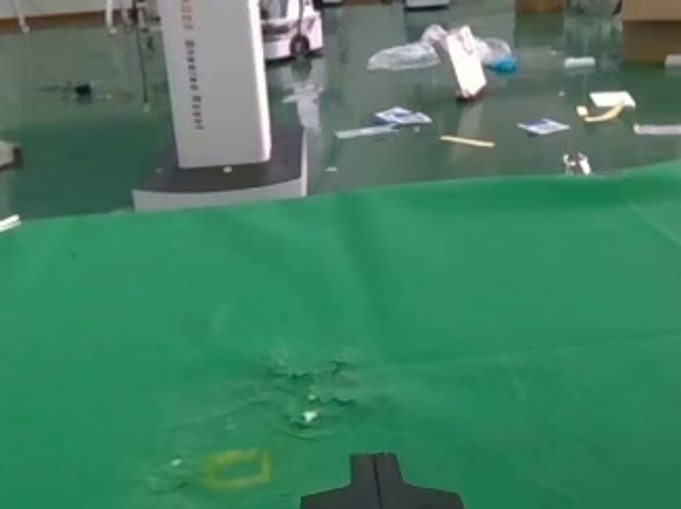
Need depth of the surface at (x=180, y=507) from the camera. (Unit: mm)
431 mm.
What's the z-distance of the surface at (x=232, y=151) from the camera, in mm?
2524 mm.
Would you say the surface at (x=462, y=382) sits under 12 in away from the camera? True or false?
False.
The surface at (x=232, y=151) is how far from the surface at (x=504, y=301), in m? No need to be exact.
2.00 m.
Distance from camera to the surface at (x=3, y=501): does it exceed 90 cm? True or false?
False.
